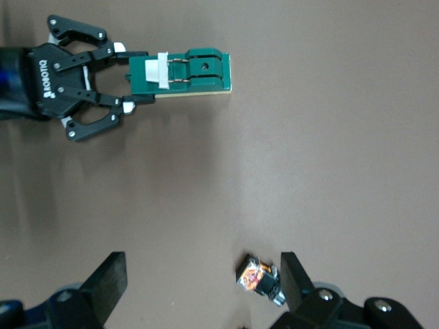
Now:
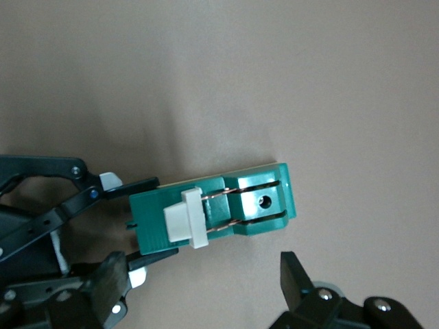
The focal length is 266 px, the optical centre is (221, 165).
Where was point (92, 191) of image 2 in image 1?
[108, 49]
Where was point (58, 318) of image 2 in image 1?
on the gripper
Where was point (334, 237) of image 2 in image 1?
[263, 116]
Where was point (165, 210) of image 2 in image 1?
[145, 61]
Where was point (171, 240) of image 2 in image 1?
[147, 80]
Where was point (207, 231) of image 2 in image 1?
[169, 80]
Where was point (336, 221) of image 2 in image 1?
[266, 105]
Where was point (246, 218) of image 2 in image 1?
[191, 73]
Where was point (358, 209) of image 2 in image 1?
[283, 99]
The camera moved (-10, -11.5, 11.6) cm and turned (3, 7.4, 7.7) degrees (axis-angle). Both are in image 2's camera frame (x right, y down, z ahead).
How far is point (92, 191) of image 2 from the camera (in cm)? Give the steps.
Match in image 1: (108, 49)
Lens distortion: small
With the camera's turn undone = (108, 49) rotated by (-3, -7.4, -7.7) degrees = (53, 77)
Parallax in y = 77 - 191 = -114 px
Pixels from centre = 77 - 165 = -88 px
Depth = (focal length * move down - pixels from centre * move ahead) / parallax = (266 * (-11.5) - (-88) * 11.6) / (-114) = (-3059 - (-1020.8)) / (-114) = -2038.2 / (-114) = 17.9 cm
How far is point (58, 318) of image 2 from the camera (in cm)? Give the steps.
Match in image 1: it moves with the camera, so can't triangulate
Depth ~ 9.4 cm
